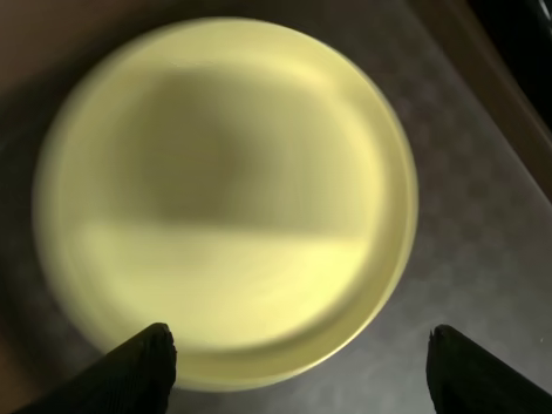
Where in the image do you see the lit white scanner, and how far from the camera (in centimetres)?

Not in this picture

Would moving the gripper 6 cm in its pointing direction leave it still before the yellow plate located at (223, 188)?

Yes

